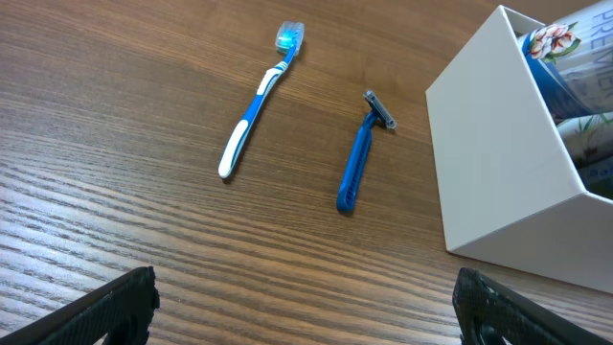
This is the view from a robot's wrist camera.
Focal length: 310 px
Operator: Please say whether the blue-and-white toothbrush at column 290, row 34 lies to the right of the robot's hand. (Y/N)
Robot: N.
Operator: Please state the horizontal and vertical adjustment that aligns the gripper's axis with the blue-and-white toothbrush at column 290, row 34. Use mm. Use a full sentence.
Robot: The in-plane displacement from the gripper axis to the blue-and-white toothbrush at column 290, row 34 amounts to 15 millimetres to the left and 61 millimetres up.
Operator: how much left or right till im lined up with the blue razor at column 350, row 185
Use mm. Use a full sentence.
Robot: The left/right displacement of the blue razor at column 350, row 185 relative to the tool tip is 33 millimetres to the right.
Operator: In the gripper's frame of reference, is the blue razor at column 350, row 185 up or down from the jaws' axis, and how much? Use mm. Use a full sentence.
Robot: The up/down offset of the blue razor at column 350, row 185 from the tool axis, in the gripper's own frame, is 38 millimetres down.
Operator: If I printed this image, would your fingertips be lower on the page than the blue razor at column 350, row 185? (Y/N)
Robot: Y.
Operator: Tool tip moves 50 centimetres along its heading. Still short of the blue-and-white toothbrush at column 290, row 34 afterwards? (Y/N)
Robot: N.
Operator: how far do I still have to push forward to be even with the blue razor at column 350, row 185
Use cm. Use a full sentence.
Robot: The remaining forward travel before the fingers are even with the blue razor at column 350, row 185 is 13.3 centimetres.
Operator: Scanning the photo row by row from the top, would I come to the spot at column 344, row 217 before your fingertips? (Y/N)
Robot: Y.
